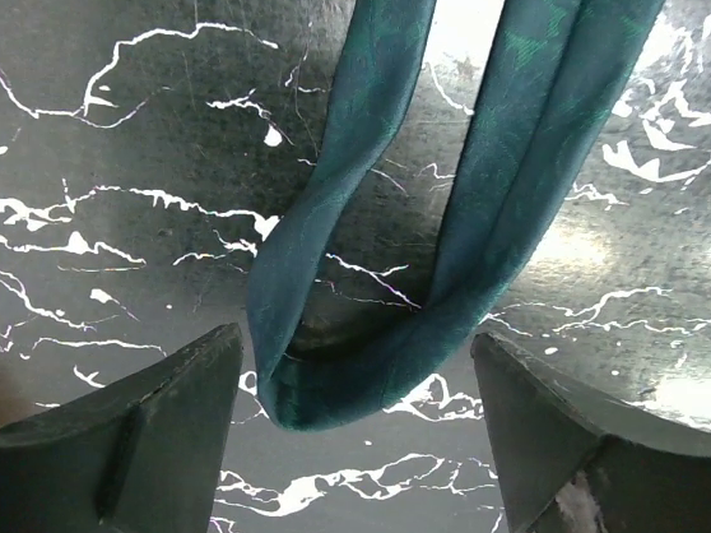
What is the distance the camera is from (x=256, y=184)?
0.566ft

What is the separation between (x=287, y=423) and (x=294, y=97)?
0.118m

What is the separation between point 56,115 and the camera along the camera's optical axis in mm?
165

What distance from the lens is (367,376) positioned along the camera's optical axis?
0.189 metres

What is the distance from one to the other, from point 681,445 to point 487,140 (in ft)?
0.394

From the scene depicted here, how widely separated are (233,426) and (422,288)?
0.328 ft

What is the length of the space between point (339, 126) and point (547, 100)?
6.8 cm

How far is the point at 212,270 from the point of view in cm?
18.5

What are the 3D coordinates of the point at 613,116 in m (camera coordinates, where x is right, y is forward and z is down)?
(0.086, 0.162, -0.050)

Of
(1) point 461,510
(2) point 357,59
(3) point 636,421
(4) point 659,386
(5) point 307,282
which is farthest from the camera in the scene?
(1) point 461,510

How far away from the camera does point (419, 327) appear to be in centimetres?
18.5

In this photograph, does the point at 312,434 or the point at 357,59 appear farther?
the point at 312,434

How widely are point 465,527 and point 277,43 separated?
0.721 ft

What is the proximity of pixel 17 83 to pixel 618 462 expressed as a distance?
0.635 feet

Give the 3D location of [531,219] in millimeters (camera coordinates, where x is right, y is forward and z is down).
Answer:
(60, 167, -16)

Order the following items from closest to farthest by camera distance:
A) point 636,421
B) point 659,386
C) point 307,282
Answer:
point 636,421, point 307,282, point 659,386

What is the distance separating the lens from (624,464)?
0.213ft

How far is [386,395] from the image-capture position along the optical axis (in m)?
0.188

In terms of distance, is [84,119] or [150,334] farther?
[150,334]

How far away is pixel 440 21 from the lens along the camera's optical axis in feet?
0.503

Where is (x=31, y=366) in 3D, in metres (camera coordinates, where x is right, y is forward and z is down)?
(-0.131, 0.201, 0.040)

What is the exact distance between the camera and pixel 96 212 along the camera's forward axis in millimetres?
177

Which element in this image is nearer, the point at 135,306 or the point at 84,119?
the point at 84,119
